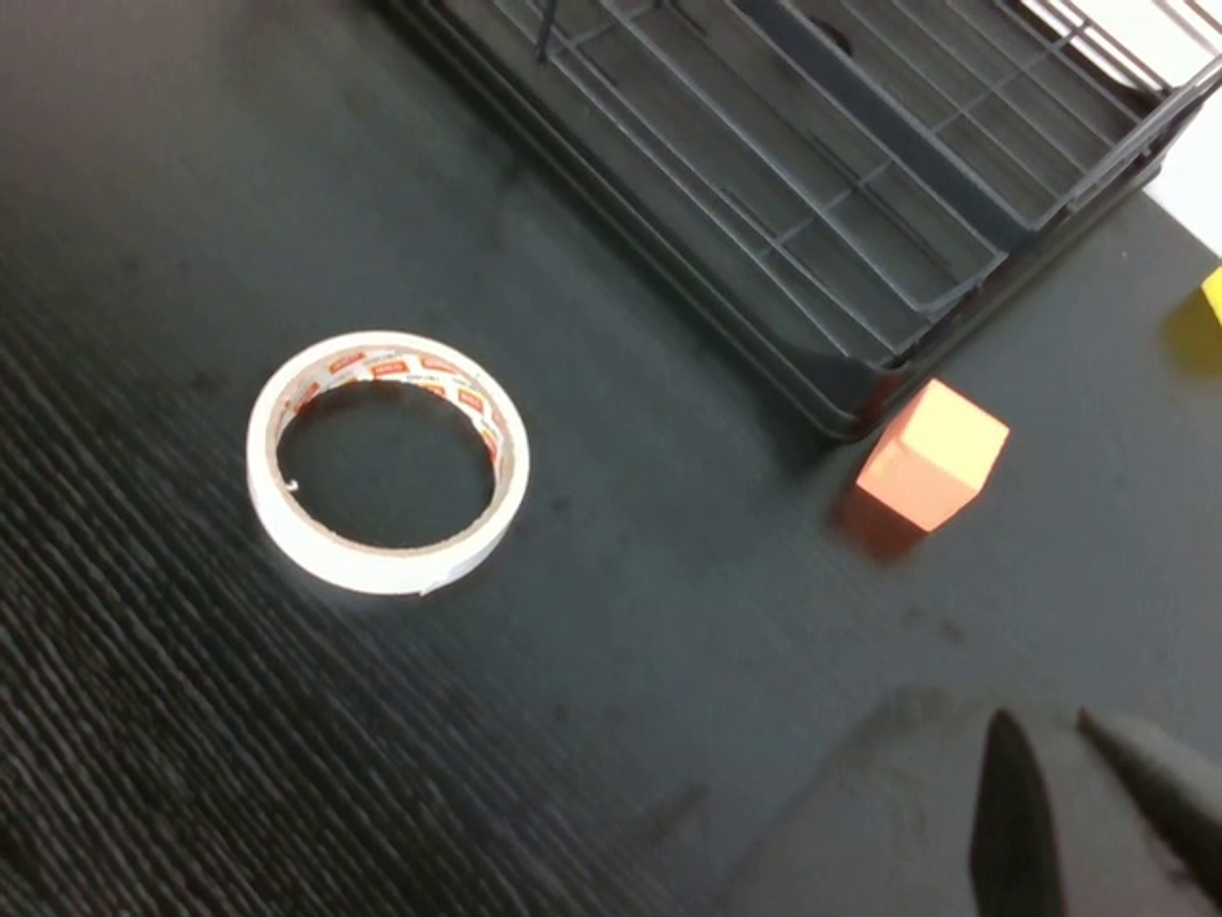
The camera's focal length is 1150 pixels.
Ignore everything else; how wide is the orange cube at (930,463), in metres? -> I'd put it at 0.04m.
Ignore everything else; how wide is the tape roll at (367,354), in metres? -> I'd put it at 0.09m.
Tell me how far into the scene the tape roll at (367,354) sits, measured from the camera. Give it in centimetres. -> Close to 41cm.
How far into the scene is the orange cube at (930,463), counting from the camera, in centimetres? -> 44cm, roughly.
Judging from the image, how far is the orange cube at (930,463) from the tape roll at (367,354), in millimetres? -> I get 213mm.
